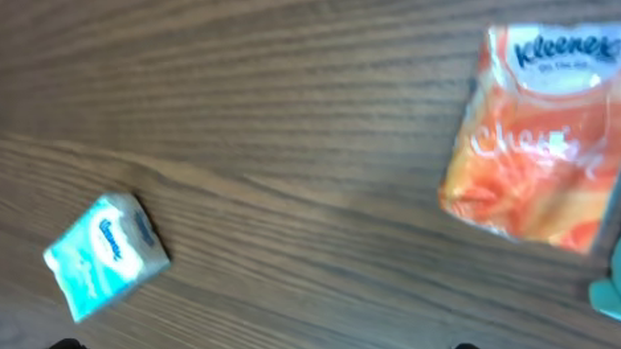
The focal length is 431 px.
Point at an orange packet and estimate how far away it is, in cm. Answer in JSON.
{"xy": [552, 136], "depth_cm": 14.5}
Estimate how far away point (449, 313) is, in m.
0.196
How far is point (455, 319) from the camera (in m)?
0.195
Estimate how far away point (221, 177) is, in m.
0.240
